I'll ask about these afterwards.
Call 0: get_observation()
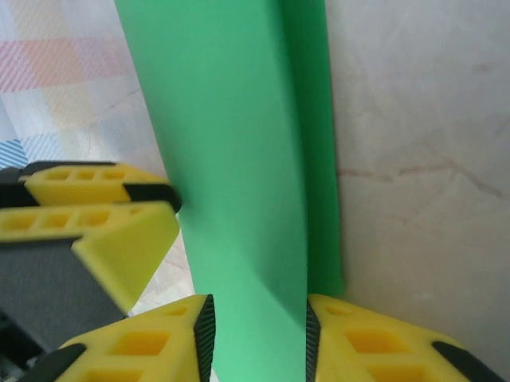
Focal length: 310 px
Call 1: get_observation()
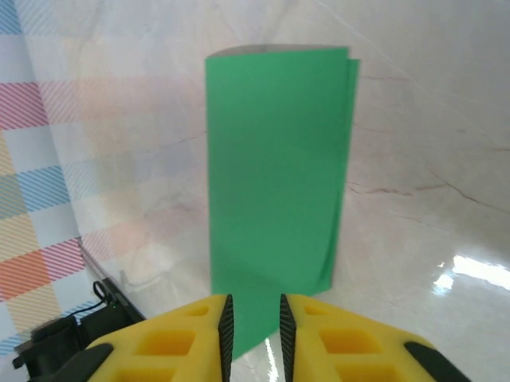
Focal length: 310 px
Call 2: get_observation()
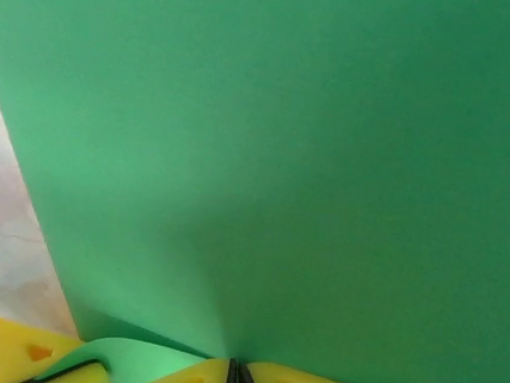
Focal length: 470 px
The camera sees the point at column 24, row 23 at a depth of 80 millimeters.
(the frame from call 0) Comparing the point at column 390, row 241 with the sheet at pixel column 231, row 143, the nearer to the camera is the point at column 390, row 241.
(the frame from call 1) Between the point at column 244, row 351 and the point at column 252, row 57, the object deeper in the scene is the point at column 244, row 351.
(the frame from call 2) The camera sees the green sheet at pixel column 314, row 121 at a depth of 59 millimeters.
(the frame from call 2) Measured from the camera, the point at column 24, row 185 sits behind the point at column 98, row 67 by 29 millimeters.
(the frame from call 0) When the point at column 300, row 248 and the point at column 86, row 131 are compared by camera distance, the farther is the point at column 86, row 131.
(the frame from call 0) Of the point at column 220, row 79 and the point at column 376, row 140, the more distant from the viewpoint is the point at column 220, row 79.
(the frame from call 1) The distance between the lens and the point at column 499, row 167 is 89 millimeters.
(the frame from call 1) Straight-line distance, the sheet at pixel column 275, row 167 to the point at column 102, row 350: 115 millimeters.
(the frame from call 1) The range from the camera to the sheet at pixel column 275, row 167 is 158 millimeters.
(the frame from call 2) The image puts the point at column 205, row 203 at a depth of 76 millimeters.
